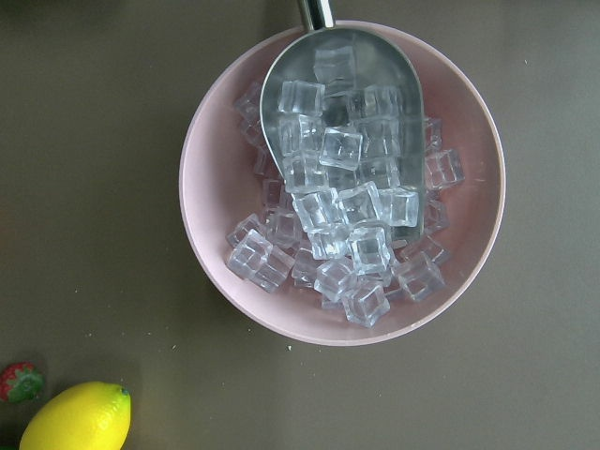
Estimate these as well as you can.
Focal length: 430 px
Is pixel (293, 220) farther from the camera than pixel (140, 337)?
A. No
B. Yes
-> A. No
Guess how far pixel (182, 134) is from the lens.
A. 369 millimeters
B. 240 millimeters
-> A. 369 millimeters
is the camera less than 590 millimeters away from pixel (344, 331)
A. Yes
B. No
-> A. Yes
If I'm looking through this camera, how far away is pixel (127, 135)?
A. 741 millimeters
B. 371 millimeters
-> B. 371 millimeters
